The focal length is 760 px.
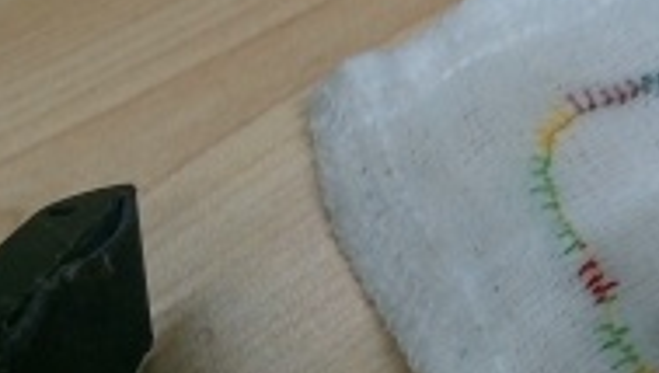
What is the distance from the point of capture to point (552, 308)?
10.6 centimetres

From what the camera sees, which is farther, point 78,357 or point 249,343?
point 249,343

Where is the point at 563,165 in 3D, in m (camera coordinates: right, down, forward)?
(0.037, -0.003, 0.119)

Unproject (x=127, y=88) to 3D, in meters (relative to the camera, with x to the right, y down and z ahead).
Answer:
(-0.033, -0.016, 0.130)

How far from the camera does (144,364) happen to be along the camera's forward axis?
0.341 ft

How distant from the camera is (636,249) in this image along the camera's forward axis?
11.0 centimetres

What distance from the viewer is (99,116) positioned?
127 mm

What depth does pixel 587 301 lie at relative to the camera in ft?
0.35

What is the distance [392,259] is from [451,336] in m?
0.01

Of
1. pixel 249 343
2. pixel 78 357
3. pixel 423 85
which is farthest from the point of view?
pixel 423 85

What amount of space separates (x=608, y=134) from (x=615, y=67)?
0.01m

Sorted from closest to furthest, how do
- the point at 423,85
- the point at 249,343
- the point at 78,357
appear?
the point at 78,357 < the point at 249,343 < the point at 423,85

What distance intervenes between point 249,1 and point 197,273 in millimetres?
54

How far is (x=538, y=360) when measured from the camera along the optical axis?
0.334ft

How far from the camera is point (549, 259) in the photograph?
110mm

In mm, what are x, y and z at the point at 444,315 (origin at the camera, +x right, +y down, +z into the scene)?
(16, 18, 106)

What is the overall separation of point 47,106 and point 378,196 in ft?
0.19

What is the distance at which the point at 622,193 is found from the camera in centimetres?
11.6

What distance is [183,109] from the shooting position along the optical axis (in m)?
0.13

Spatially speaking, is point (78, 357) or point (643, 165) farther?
point (643, 165)

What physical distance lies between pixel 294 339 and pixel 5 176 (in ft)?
0.18

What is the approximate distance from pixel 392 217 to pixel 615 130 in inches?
1.58
